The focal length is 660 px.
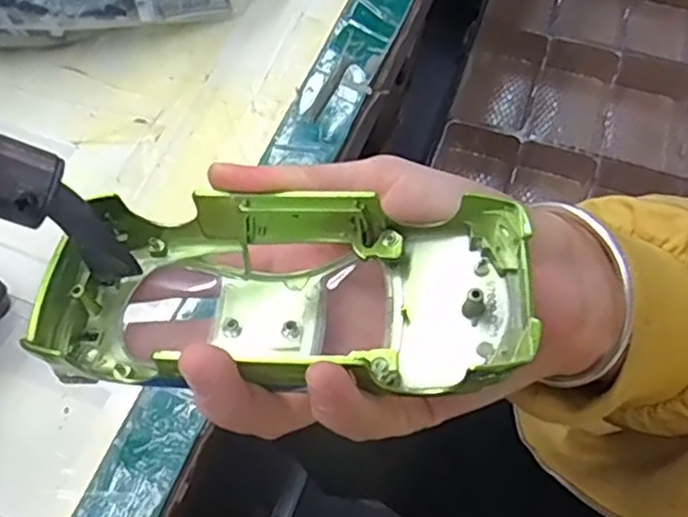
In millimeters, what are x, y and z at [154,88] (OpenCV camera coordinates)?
(-110, -98, 382)

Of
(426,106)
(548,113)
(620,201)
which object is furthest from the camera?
(426,106)

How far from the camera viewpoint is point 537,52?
2.510 ft

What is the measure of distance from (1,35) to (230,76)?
0.413 ft

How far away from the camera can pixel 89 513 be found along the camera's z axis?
0.916 feet

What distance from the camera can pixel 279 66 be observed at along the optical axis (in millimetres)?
388

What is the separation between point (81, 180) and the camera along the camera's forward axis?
0.348 meters

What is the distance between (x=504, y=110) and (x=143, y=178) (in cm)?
51.9

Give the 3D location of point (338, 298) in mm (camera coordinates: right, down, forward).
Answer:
(-2, 13, 210)

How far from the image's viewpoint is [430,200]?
190 millimetres

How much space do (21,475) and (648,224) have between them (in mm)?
287

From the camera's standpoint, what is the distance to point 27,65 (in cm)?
38.5

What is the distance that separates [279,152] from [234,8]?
0.351 feet

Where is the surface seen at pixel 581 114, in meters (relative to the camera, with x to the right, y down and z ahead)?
(0.278, -0.169, 0.773)

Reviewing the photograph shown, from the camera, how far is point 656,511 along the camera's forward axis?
0.879ft

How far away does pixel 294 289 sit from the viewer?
206 millimetres

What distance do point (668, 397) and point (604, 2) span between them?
2.365 feet

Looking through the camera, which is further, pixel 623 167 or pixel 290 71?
pixel 623 167

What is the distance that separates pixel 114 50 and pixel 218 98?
0.073 metres

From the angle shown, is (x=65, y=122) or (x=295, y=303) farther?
(x=65, y=122)

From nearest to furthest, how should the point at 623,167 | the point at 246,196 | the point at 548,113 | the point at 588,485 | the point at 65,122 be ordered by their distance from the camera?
the point at 246,196 < the point at 588,485 < the point at 65,122 < the point at 623,167 < the point at 548,113

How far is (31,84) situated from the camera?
381 millimetres

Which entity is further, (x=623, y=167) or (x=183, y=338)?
(x=623, y=167)
